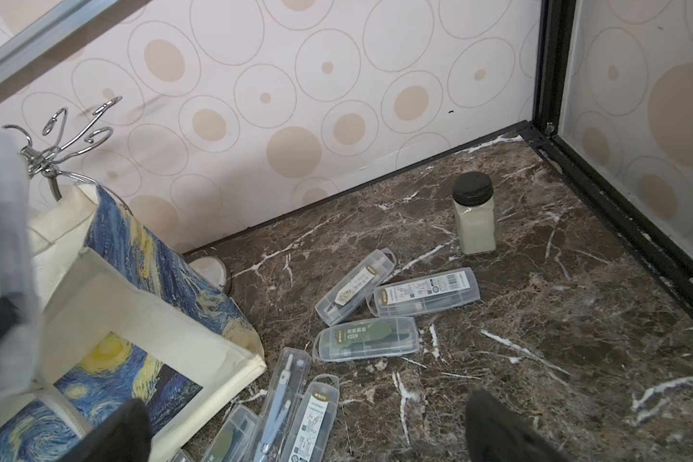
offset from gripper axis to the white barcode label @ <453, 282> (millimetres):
182 to the right and 151 down
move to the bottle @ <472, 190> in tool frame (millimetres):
189 to the right, 42 down and 290 forward
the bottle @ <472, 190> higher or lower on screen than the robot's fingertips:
higher
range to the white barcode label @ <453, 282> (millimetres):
405
